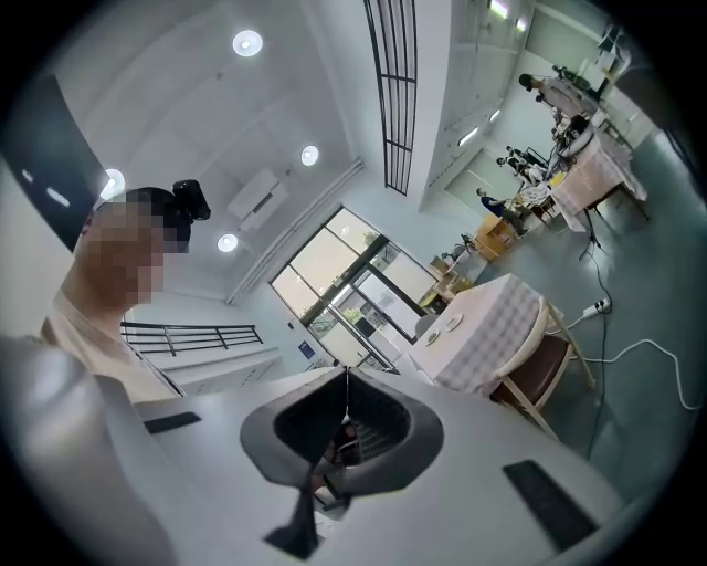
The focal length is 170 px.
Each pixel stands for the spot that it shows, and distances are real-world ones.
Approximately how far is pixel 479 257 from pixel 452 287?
1369 mm

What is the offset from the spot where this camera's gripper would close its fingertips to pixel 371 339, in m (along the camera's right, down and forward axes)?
(0.574, 1.312, 4.046)

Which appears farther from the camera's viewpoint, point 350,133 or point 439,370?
point 350,133

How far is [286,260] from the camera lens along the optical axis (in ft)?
16.415

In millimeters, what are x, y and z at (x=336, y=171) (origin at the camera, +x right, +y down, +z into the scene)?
(-394, -3418, 4380)

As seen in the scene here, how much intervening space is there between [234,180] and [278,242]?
1.960m

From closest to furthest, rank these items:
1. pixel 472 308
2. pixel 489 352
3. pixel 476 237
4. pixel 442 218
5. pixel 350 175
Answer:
pixel 489 352 → pixel 472 308 → pixel 476 237 → pixel 442 218 → pixel 350 175

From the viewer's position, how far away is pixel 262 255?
14.347ft

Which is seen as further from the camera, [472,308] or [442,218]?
[442,218]

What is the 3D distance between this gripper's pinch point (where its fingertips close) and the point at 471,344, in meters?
0.810

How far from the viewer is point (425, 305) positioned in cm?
384.8

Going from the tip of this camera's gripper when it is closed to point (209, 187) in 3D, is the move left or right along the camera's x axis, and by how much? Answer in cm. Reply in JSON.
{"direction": "left", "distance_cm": 300.9}

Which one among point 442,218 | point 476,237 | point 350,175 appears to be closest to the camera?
point 476,237

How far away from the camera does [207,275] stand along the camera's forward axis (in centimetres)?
379.5

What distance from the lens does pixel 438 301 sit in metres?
3.729

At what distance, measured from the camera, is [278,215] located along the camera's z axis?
4221 millimetres

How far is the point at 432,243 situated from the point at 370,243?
64.87 inches

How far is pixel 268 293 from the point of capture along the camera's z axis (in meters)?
4.669

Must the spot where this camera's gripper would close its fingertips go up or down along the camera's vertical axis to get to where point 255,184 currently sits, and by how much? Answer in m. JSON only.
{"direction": "up", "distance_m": 2.417}

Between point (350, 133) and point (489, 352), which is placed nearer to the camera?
point (489, 352)

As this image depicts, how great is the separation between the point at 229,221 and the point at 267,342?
336.0cm

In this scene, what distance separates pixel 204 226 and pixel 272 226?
1.762 meters

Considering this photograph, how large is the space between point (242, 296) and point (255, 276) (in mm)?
825

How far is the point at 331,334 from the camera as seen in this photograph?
13.944 feet

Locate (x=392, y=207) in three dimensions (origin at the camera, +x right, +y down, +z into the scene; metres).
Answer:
(1.207, -2.231, 4.340)

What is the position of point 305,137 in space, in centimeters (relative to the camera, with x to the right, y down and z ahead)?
(-105.4, -356.4, 312.9)

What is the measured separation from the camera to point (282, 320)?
4.392 metres
